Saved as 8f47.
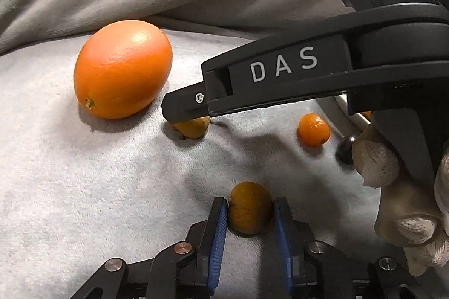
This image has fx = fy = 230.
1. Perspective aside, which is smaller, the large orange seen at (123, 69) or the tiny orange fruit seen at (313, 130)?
The tiny orange fruit
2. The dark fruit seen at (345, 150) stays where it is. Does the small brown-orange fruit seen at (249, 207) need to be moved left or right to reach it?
Right
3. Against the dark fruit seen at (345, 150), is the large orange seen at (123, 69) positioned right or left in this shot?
Left
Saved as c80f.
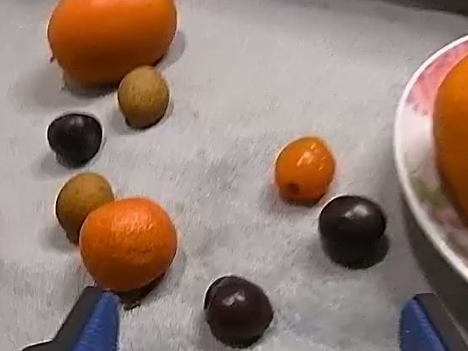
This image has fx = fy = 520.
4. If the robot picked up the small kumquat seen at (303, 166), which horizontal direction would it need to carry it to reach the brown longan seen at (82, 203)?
Left
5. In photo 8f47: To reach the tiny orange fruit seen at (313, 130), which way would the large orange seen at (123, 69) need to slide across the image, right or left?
Right
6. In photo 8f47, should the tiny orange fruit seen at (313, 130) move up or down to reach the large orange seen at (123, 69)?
Up
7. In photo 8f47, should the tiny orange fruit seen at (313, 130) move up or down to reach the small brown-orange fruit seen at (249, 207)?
Down
